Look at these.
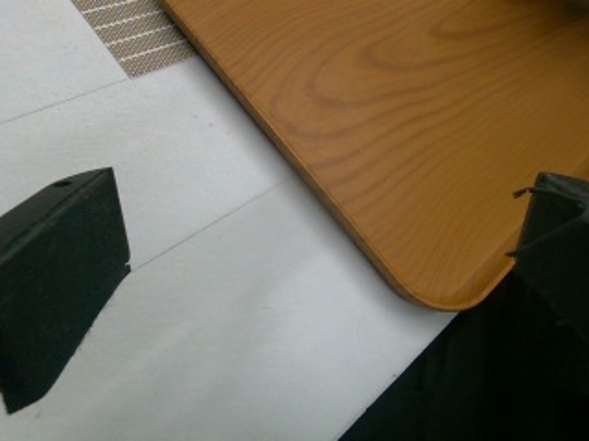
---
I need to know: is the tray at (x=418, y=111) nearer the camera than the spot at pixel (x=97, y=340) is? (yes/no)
no
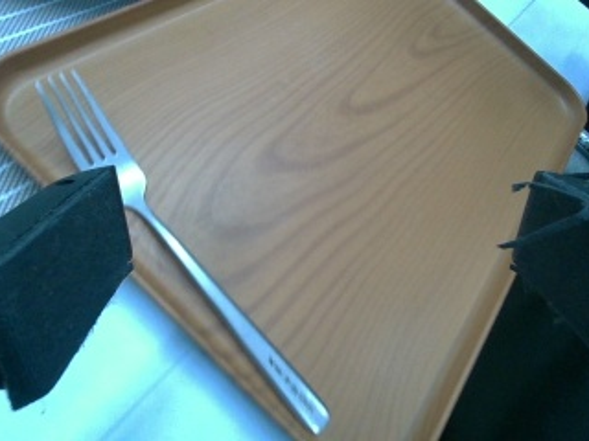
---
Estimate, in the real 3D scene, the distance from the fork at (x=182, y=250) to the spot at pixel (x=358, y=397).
0.104 m
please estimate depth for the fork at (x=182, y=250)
0.180 m
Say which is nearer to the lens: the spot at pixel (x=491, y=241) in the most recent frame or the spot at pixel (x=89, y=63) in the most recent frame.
the spot at pixel (x=89, y=63) in the most recent frame
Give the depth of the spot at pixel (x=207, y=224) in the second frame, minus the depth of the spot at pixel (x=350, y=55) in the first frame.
-0.060 m
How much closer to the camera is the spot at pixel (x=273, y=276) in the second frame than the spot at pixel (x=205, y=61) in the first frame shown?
0.034 m
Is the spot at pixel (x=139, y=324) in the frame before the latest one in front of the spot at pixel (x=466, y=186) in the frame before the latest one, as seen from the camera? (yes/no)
yes
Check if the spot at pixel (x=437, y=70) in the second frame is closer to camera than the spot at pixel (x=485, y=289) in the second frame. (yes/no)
no
